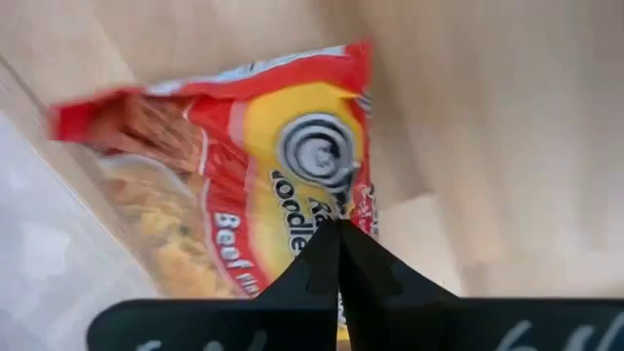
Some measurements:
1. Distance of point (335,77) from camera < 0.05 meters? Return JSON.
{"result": false}
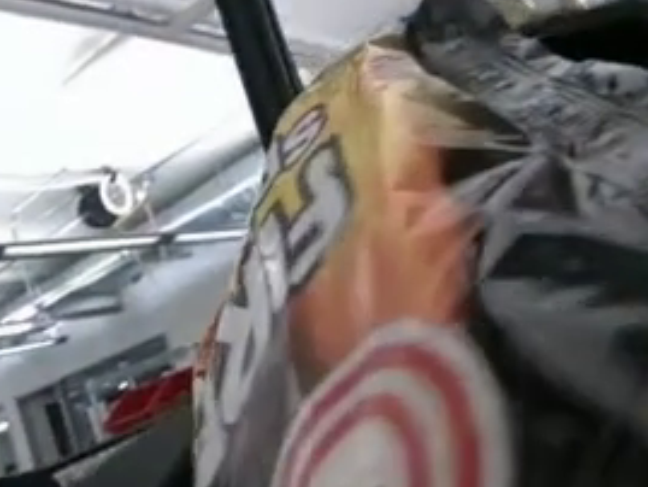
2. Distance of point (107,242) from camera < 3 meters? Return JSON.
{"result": false}
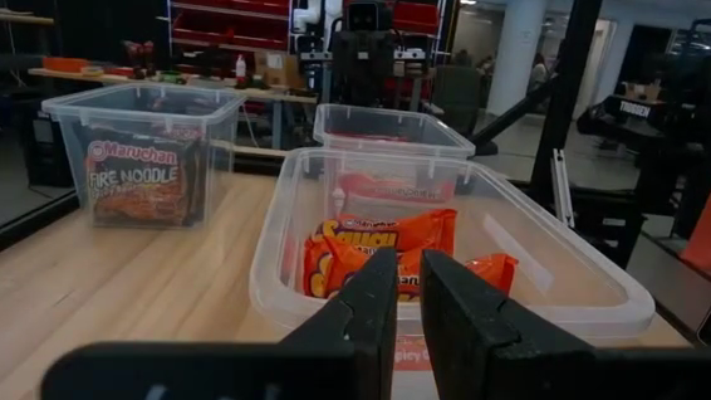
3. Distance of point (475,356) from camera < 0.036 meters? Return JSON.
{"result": false}
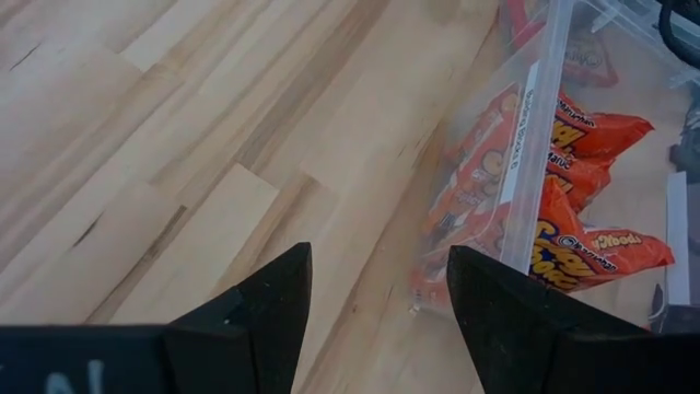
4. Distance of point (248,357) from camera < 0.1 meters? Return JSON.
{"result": true}
